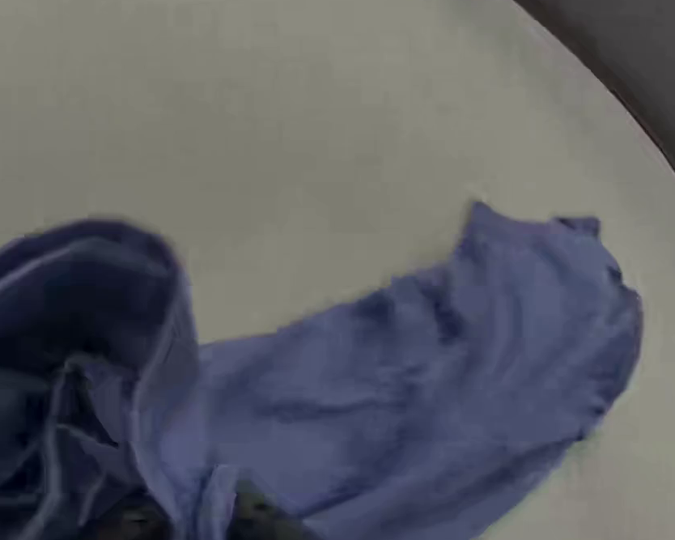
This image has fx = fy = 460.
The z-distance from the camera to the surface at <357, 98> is 396mm.
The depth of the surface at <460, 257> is 328mm.
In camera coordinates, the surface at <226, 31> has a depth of 389mm.
